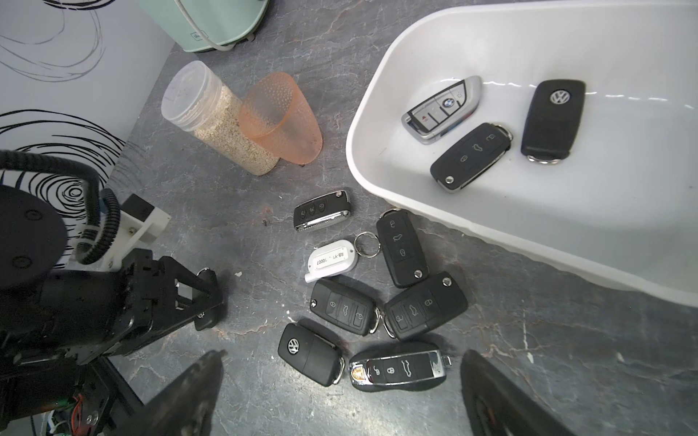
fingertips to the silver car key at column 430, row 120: Right: 84 millimeters; up: 60 millimeters; forward: 192 millimeters.
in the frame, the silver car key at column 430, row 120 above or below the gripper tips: Above.
